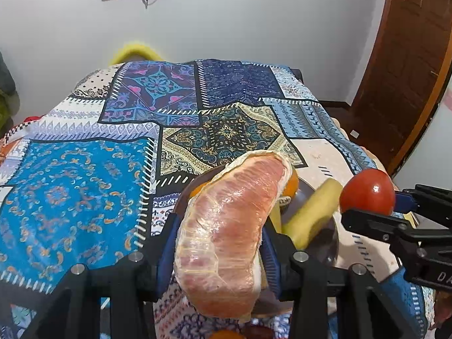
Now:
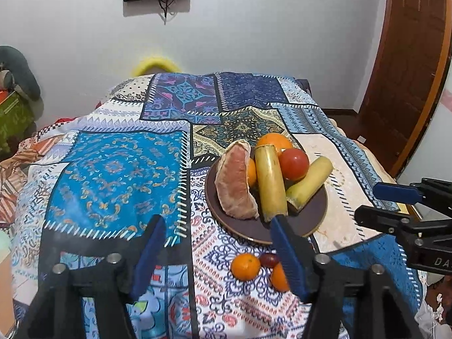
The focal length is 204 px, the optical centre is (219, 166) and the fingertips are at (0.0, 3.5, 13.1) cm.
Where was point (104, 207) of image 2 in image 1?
[46, 254]
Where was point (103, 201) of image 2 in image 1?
[44, 246]
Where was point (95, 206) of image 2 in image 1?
[37, 252]
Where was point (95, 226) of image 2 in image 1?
[40, 278]
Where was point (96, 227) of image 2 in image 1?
[41, 279]
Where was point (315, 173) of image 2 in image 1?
[321, 201]
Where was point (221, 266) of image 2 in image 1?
out of view
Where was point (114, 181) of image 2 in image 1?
[56, 218]
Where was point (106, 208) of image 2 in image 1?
[49, 256]
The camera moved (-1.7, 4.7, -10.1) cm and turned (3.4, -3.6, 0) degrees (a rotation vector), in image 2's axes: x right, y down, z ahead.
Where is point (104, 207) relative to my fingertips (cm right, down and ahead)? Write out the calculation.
Same point in image 1: (46, 254)
Lens distortion: too large to triangulate
Depth by eye ≈ 25.3 cm
Right of the camera ≈ -16.4 cm
Down from the camera ≈ 5.9 cm
Offset = (right, down, depth) - fingertips = (-16.4, 5.9, 25.3) - (0.0, 3.5, 13.1) = (-16.4, 2.4, 12.2) cm
Would closing now pinch that exact spot? no
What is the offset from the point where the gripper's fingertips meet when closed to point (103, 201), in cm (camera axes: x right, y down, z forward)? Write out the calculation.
Same point in image 1: (44, 246)
Lens distortion: too large to triangulate
Depth by eye ≈ 25.7 cm
Right of the camera ≈ -16.7 cm
Down from the camera ≈ 5.1 cm
Offset = (right, down, depth) - fingertips = (-16.7, 5.1, 25.7) - (0.0, 3.5, 13.1) = (-16.7, 1.6, 12.6) cm
Would closing now pinch that exact spot? no
